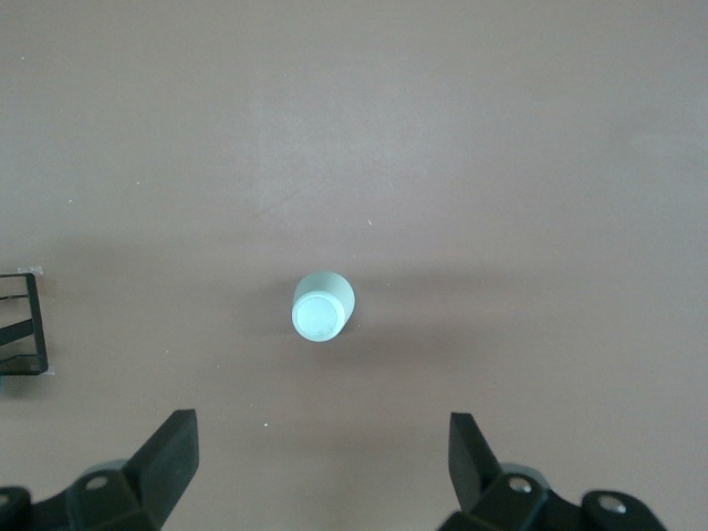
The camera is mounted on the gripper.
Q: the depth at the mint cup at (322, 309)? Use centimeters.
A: 45.3 cm
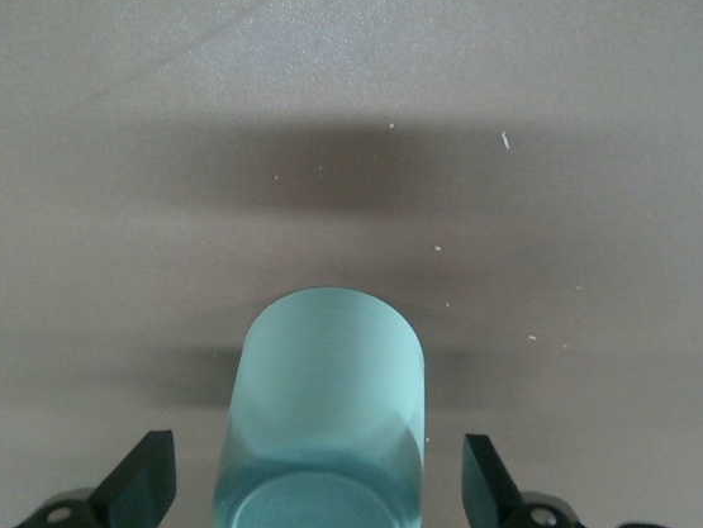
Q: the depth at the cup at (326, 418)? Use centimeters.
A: 12.7 cm
